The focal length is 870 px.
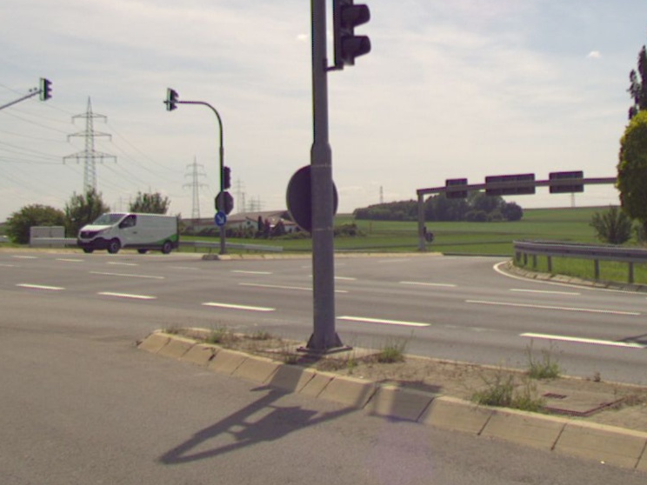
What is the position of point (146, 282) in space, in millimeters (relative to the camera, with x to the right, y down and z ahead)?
(-4154, 891, 20638)

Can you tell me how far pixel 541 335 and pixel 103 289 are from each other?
418 inches

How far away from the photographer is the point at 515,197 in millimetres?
75098

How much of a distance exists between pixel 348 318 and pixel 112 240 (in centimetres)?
2908

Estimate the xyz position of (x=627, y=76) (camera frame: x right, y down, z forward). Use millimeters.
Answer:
(15372, -8156, 43079)

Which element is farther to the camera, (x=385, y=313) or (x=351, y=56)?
(x=385, y=313)

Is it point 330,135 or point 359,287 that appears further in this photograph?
point 359,287

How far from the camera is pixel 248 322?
40.0ft

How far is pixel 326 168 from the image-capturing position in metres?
7.63

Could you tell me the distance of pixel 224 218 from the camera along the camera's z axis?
33166 millimetres

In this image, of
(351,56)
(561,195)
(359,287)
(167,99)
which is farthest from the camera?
(561,195)

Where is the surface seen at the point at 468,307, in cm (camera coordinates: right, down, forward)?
(247, 107, 1483)

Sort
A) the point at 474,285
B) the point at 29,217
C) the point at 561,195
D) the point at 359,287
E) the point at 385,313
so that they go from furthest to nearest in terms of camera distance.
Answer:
the point at 29,217 → the point at 561,195 → the point at 474,285 → the point at 359,287 → the point at 385,313

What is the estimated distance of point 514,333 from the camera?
10.8 metres

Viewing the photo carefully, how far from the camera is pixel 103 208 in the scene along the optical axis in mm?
74589

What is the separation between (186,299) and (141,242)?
86.0 ft

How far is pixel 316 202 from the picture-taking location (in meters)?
7.60

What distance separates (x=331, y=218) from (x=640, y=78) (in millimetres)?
40071

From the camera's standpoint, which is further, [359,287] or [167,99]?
[167,99]

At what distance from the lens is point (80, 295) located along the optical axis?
16.6 metres

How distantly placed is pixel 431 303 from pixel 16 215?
2779 inches

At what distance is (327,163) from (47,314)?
694 cm

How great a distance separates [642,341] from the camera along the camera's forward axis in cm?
1026
